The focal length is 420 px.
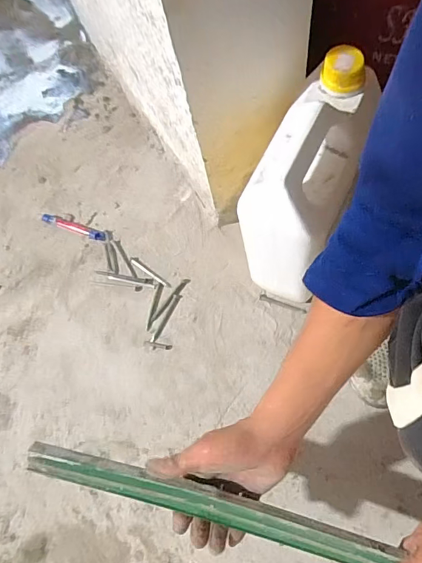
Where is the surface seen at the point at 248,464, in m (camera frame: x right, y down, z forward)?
(0.036, 0.164, 0.362)

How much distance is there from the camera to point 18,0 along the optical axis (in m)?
0.946

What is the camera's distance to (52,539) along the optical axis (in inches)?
21.38

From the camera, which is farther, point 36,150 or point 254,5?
point 36,150

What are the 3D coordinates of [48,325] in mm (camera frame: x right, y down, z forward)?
(-226, 68, 656)

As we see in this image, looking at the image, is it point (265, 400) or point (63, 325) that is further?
point (63, 325)

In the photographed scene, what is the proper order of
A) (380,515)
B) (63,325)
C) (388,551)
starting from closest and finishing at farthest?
1. (388,551)
2. (380,515)
3. (63,325)

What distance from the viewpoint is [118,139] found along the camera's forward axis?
0.771 m

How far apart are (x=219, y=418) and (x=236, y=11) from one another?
18.28 inches

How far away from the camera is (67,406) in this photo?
1.979 feet

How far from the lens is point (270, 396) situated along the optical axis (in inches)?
14.20

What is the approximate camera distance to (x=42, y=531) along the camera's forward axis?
0.547 m

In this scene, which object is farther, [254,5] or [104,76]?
[104,76]

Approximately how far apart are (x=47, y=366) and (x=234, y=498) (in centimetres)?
35.3

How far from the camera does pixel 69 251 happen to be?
694 millimetres

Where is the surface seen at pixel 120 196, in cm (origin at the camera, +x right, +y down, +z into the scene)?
(-13.6, -13.3, 72.4)

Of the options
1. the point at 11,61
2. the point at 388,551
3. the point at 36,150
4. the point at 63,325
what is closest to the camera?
the point at 388,551

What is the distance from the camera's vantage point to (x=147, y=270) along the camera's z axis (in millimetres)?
663

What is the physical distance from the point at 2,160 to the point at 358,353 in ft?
2.277

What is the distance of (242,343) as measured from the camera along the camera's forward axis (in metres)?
0.596

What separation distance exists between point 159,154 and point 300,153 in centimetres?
40.6

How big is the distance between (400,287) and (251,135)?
12.19 inches

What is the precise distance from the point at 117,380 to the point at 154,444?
0.103 m
